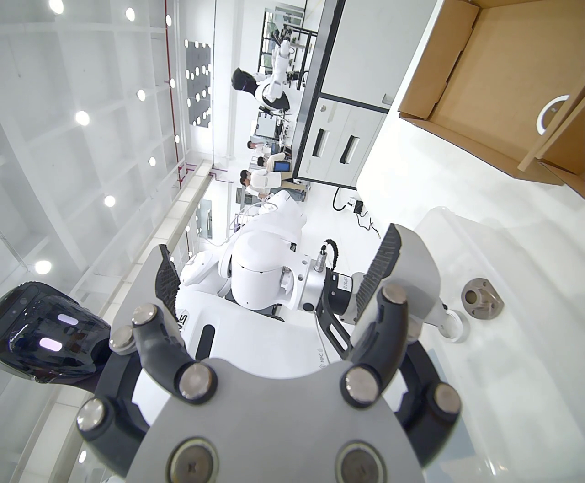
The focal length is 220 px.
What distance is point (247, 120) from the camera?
623.1 centimetres

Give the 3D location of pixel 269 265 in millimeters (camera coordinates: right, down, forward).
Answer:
(-18, 41, 275)

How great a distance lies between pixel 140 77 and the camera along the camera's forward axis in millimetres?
4757

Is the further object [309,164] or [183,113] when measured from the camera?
[183,113]

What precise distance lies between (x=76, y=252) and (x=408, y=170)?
18.373 feet

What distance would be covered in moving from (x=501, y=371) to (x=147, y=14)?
712.0 centimetres

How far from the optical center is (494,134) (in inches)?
11.75

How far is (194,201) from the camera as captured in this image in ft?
21.549

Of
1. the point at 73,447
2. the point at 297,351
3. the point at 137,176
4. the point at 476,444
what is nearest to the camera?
the point at 476,444

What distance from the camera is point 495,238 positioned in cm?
28.5

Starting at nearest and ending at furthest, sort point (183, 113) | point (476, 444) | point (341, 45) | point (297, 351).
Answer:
point (476, 444)
point (297, 351)
point (341, 45)
point (183, 113)

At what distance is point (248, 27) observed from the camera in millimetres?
5128

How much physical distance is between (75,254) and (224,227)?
343.2 cm

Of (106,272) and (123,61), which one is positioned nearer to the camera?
(123,61)

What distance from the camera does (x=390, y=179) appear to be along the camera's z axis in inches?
22.73

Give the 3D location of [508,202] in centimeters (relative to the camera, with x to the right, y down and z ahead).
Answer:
(30.4, -4.0, 27.3)

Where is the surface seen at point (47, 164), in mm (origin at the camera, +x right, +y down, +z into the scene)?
(-3753, -1081, 3315)

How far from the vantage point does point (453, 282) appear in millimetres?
340

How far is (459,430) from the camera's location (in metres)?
0.275

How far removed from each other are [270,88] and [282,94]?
0.208m

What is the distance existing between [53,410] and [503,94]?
6583 mm

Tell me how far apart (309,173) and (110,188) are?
5309 millimetres

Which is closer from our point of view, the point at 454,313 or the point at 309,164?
the point at 454,313
